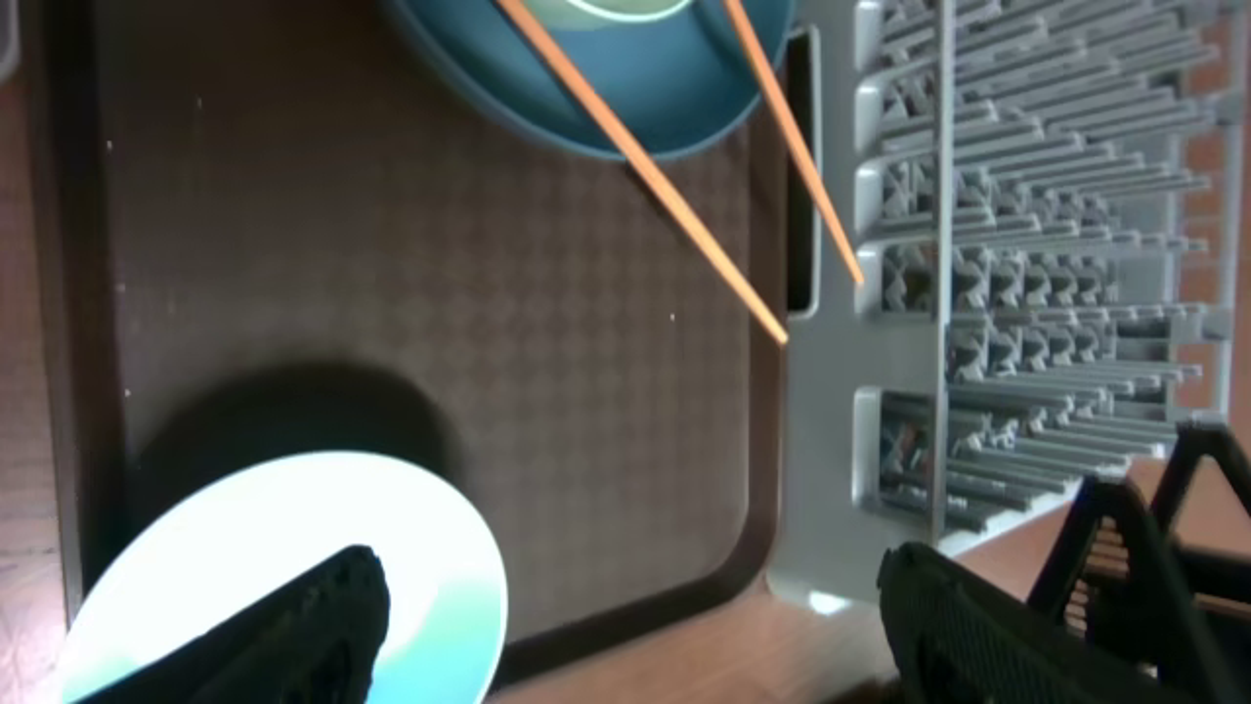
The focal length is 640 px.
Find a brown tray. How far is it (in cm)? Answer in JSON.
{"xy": [348, 274], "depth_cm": 23.2}
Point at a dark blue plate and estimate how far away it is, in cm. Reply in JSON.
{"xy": [667, 69], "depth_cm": 28.6}
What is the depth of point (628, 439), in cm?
30.9
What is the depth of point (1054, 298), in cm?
53.7
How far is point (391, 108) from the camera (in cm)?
23.7
